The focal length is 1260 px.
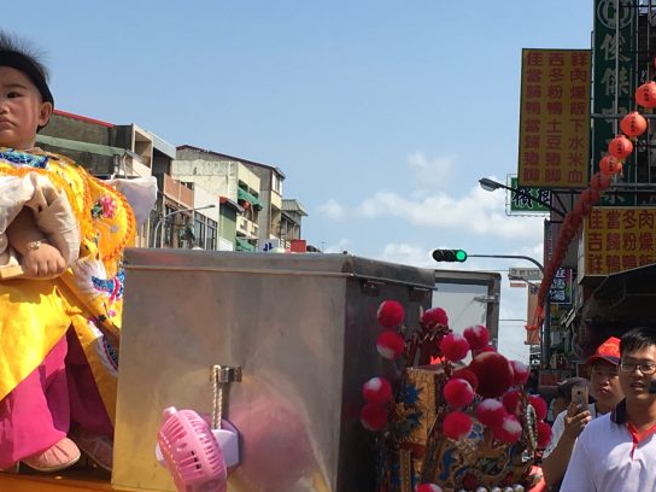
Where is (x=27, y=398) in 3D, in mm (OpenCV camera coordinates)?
(-783, 397, 3268)

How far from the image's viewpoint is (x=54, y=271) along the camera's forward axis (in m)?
3.38

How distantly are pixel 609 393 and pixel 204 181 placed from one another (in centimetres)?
7155

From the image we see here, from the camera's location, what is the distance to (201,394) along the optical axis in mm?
3006

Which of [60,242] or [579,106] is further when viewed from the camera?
[579,106]

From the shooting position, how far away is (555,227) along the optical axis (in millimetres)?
47980

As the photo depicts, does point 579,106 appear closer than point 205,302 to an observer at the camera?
No

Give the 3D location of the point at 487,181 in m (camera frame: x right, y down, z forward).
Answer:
(4.59, -1.86, 36.48)

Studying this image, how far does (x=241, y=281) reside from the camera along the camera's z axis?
2.97 meters

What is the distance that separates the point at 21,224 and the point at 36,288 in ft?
0.59

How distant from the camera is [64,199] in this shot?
3.40 m

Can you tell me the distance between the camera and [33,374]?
3307 mm

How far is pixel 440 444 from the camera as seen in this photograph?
279cm

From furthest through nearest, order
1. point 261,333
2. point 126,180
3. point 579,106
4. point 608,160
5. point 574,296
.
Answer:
point 574,296, point 579,106, point 608,160, point 126,180, point 261,333

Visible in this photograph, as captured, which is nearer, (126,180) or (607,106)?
(126,180)

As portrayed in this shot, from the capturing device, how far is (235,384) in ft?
9.72

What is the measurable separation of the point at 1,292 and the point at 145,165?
55330 millimetres

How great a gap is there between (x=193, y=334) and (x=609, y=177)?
58.2ft

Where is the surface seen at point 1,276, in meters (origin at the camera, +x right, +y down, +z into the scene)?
(-0.87, 0.08, 3.32)

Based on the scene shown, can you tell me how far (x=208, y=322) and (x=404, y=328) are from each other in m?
0.51

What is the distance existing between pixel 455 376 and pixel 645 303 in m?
19.6

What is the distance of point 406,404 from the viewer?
285 cm

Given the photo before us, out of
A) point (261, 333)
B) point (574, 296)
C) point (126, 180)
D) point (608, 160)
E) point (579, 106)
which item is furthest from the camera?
point (574, 296)
